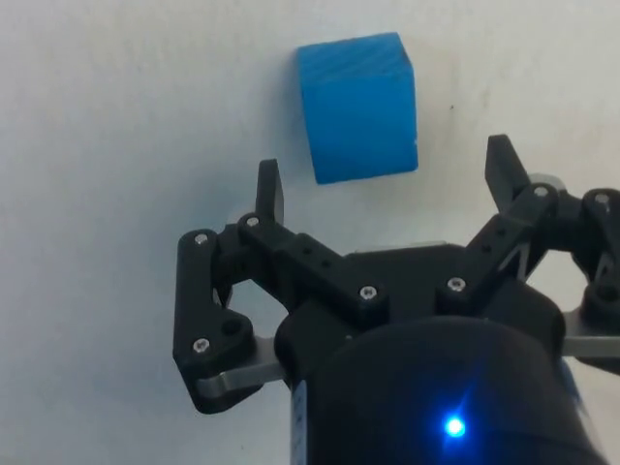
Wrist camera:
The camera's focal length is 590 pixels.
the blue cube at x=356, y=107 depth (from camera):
10.1 inches.
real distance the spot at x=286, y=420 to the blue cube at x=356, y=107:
11.4 inches.
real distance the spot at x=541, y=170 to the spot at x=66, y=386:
13.9 inches.
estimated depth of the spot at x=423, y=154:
12.8 inches.
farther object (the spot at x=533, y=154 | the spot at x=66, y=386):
The spot at x=66, y=386.
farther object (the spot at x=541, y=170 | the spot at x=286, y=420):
The spot at x=286, y=420.
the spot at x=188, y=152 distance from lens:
12.7 inches.
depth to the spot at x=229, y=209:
13.6 inches.
